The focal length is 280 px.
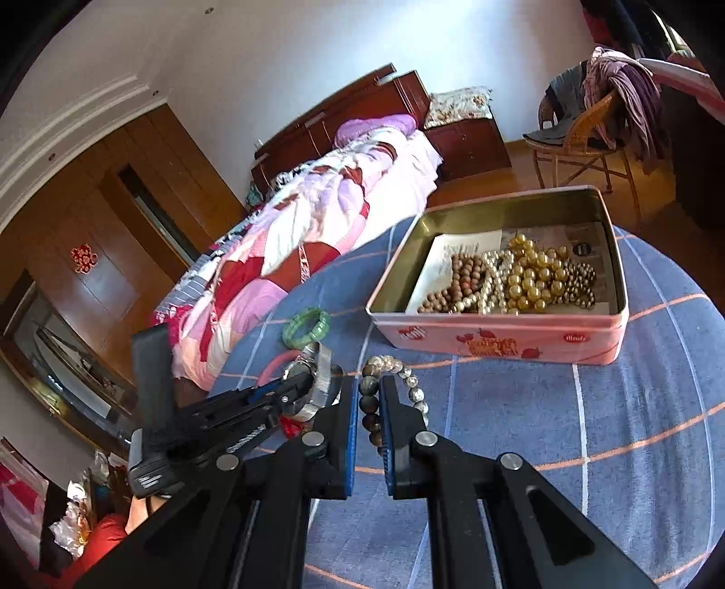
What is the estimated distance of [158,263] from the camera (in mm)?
2364

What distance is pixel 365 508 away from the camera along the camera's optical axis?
6.16 inches

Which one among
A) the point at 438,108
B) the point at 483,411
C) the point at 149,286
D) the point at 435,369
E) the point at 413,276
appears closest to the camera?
the point at 483,411

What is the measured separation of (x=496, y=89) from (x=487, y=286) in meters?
2.254

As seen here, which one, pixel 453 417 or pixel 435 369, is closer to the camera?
pixel 453 417

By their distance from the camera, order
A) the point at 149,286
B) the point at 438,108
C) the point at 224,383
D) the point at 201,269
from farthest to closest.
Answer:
the point at 149,286
the point at 438,108
the point at 201,269
the point at 224,383

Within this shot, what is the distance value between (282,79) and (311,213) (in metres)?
2.207

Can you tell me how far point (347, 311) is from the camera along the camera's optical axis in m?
0.328

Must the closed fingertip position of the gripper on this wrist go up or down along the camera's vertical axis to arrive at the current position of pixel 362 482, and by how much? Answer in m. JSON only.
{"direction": "down", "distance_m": 0.085}

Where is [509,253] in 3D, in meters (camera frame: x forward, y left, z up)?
(0.219, -0.127, 0.052)

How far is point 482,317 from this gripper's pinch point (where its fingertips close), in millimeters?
85

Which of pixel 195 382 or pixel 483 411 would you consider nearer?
pixel 483 411

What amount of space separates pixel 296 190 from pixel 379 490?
148.7cm

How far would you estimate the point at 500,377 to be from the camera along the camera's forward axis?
177mm

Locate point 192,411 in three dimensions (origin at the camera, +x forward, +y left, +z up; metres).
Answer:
(0.196, 0.150, -0.086)

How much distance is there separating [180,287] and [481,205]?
69.87 inches

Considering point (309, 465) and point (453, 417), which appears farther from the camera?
point (453, 417)

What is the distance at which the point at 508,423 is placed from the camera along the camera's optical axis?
0.150m

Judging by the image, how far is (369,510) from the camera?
0.504ft

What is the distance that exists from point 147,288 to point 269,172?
1796 mm

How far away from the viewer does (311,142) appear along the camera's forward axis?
2.180 metres

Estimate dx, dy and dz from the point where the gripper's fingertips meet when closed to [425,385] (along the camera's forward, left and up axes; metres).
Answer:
(0.078, -0.045, -0.020)

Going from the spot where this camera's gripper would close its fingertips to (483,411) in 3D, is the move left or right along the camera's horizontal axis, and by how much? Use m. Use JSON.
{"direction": "right", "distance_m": 0.078}

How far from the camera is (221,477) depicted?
54 millimetres

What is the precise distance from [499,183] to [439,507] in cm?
192.7

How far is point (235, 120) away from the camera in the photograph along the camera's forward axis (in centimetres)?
234.7

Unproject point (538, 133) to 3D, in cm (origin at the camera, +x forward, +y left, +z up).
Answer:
(84.6, -75.0, 77.2)
